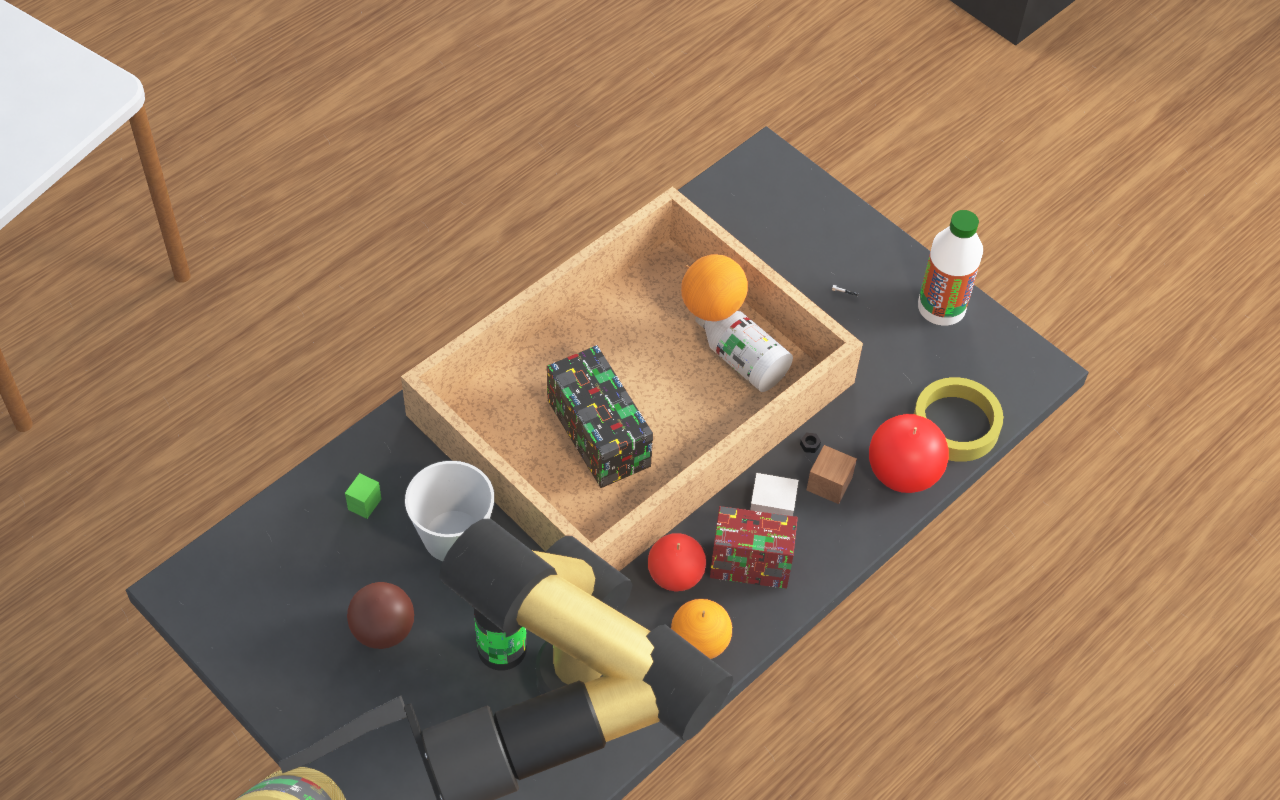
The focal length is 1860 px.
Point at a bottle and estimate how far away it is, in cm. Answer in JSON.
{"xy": [748, 350], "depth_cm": 203.9}
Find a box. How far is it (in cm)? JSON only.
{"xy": [599, 416], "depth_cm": 196.2}
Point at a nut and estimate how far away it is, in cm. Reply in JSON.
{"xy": [810, 438], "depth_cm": 203.4}
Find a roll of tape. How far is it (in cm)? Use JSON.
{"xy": [974, 396], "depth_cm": 206.3}
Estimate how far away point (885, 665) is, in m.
2.84
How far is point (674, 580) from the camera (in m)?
1.89
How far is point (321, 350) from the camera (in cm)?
314.3
